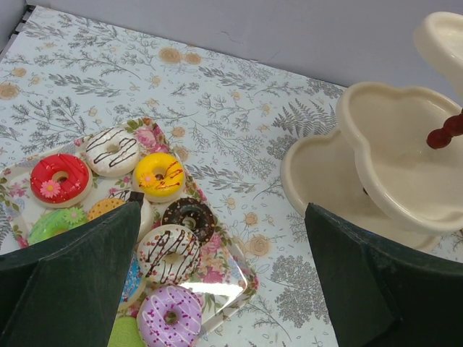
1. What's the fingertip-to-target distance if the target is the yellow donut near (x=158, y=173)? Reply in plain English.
About 25 cm from the yellow donut near (x=158, y=173).
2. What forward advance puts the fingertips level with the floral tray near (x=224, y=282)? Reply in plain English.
About 4 cm along the axis.
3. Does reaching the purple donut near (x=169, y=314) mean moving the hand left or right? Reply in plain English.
Confirmed: left.
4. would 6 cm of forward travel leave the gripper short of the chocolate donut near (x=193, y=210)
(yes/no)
yes
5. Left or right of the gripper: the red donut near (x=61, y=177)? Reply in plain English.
The answer is left.
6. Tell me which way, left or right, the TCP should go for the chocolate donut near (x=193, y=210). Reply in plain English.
Left!
